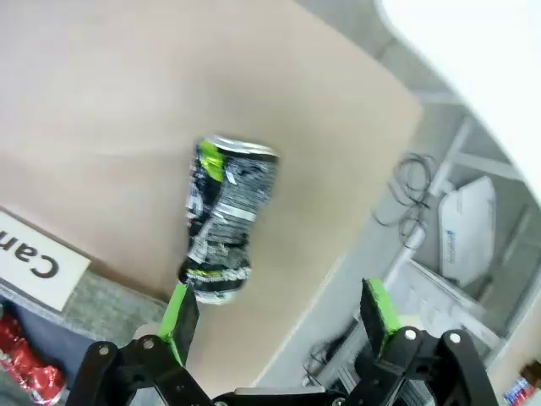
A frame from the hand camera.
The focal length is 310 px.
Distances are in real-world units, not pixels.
<question>What distance separates the spot at pixel <103, 50> from the spot at pixel <222, 52>?</question>
<answer>10.2 centimeters</answer>
<question>Not the pixel distance, the real one: how far is the spot at pixel <506, 356> from the spot at pixel <453, 149>?</question>
<answer>95.4 centimeters</answer>
<question>I'd like the distance from the camera to the spot at pixel <103, 50>.</question>
<answer>20.3 centimeters</answer>
<question>What's the z-distance of the spot at pixel <506, 356> from the camera?</question>
<answer>77.8 centimeters</answer>
<question>What's the depth to the spot at pixel <284, 304>?</question>
<answer>30.6 centimeters</answer>
<question>Where along the depth axis is the spot at pixel <453, 149>, counting from the camera?</question>
<answer>126.1 centimeters</answer>
<question>How far does the camera sit from the spot at pixel <222, 52>?</question>
<answer>22.7 centimeters</answer>
